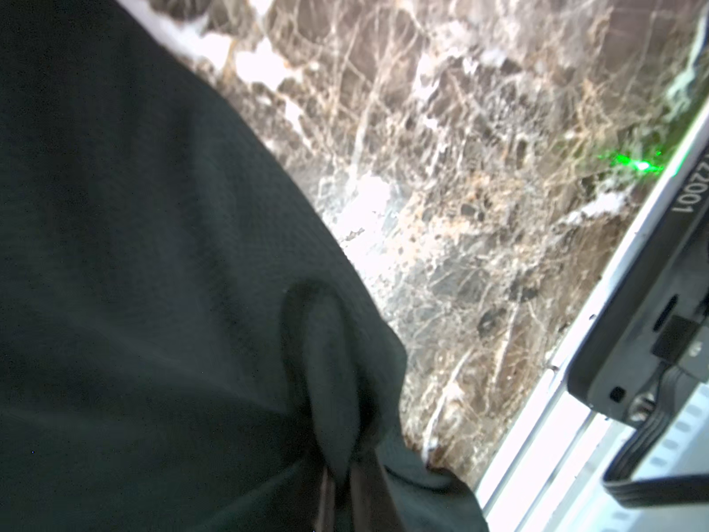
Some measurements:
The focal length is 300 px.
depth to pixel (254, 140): 2.7 inches.
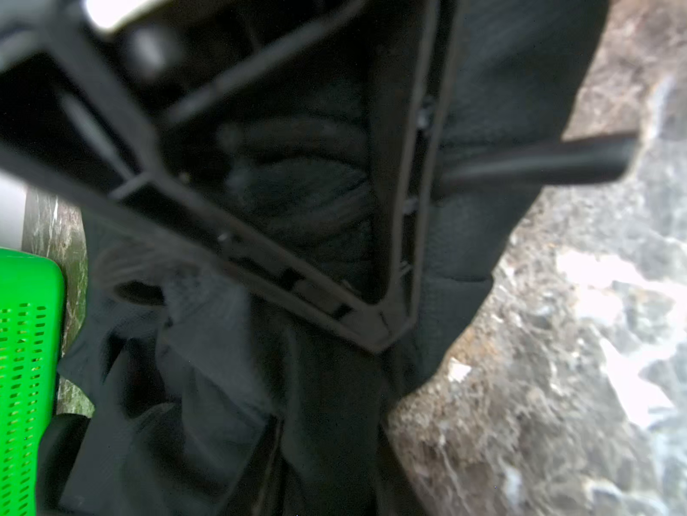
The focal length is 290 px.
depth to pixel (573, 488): 3.3 inches.
